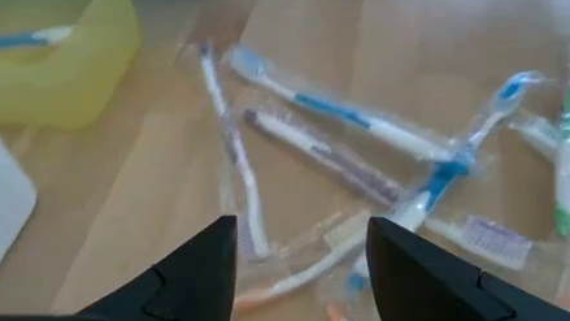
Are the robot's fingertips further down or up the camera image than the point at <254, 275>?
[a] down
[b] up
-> [b] up
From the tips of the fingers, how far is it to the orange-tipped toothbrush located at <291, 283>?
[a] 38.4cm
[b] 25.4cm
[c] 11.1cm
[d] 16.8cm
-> [c] 11.1cm
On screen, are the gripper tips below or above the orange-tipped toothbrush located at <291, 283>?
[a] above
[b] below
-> [a] above
